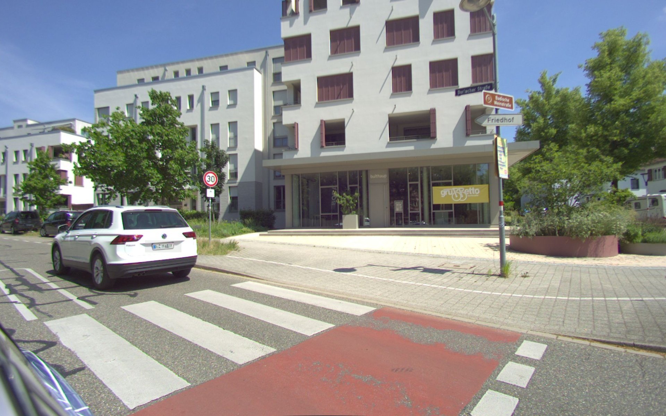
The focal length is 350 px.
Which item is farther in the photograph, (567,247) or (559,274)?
(567,247)

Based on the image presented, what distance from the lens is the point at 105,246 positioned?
6326 mm

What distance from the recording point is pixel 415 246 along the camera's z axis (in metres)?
13.5

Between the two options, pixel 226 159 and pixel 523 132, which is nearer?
pixel 226 159

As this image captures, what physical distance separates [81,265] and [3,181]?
51740 millimetres

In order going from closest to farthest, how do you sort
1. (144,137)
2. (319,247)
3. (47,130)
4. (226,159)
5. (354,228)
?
(319,247)
(144,137)
(354,228)
(226,159)
(47,130)

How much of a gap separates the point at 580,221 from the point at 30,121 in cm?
6166

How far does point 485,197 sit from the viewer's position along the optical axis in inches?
762

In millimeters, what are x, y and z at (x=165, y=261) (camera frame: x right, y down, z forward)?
(-2966, 962, 6310)

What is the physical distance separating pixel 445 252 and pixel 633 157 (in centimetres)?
1731

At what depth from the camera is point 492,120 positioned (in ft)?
24.6

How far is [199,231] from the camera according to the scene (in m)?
7.04

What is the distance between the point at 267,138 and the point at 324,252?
840 inches

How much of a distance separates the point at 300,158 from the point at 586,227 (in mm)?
15910

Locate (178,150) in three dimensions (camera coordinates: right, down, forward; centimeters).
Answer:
(-721, -265, 1671)

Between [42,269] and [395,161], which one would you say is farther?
[395,161]

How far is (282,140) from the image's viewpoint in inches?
1241

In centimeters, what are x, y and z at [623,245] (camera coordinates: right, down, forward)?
(939, 118, 1100)

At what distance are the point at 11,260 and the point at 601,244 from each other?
59.8 ft

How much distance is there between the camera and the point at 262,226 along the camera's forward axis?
2570 centimetres

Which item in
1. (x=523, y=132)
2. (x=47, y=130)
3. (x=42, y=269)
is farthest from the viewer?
(x=47, y=130)

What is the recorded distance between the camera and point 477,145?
1951 centimetres

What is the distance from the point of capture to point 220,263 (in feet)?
32.2
